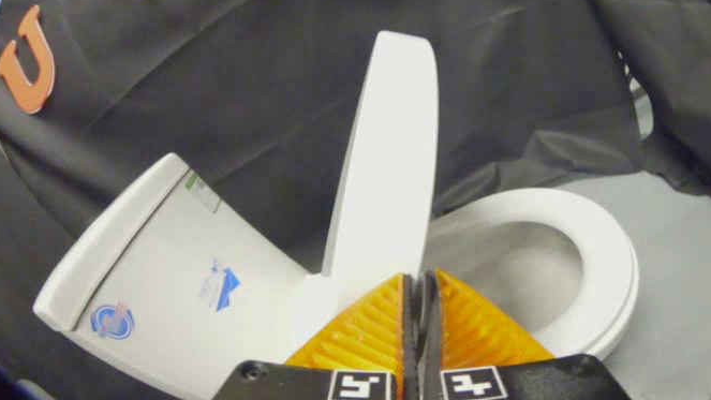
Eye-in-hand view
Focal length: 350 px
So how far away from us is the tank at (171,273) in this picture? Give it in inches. 14
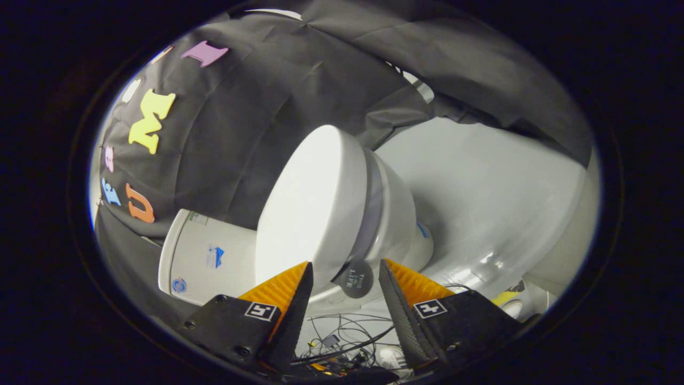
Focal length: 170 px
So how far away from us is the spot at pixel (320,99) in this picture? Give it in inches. 28
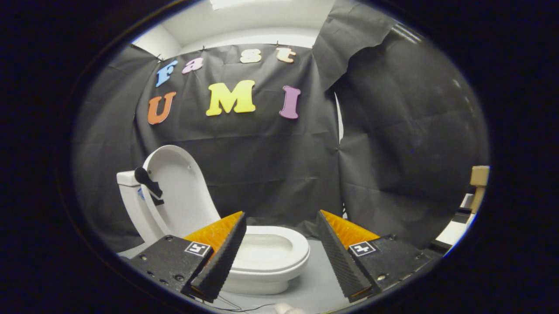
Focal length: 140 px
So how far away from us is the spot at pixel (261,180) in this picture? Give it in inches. 41
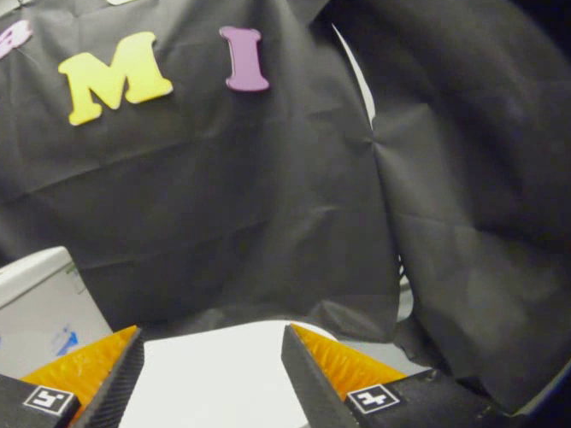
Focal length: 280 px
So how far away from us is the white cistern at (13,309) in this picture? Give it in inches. 9
